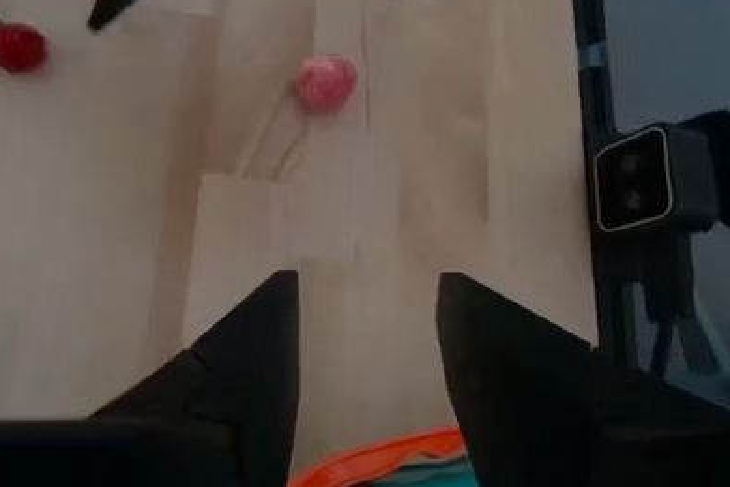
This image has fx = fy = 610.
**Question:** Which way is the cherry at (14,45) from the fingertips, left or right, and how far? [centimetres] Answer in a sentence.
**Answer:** Lining my fingers up with the cherry at (14,45) takes a sideways move of 13.8 cm to the left.

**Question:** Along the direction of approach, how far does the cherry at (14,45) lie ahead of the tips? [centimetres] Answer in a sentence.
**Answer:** The forward distance from the fingertips along the tool axis to the cherry at (14,45) is 16.4 cm.

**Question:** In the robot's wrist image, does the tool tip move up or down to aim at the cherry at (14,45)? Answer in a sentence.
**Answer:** In the wrist camera frame, the gripper points at the cherry at (14,45) by going up.

